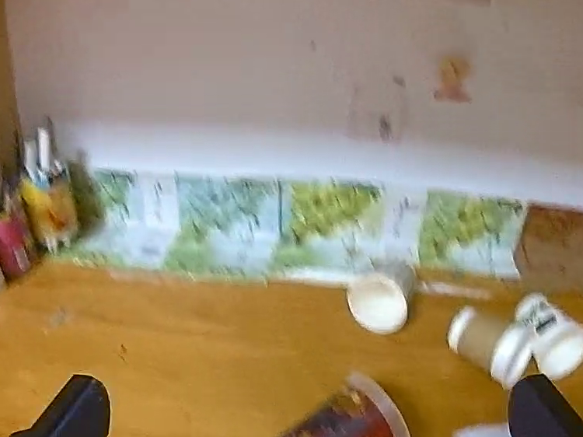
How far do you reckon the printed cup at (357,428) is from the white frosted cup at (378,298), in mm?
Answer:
211
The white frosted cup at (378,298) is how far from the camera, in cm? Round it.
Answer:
55
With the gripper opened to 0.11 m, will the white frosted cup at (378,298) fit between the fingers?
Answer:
yes
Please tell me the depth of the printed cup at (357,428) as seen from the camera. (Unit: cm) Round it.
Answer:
36
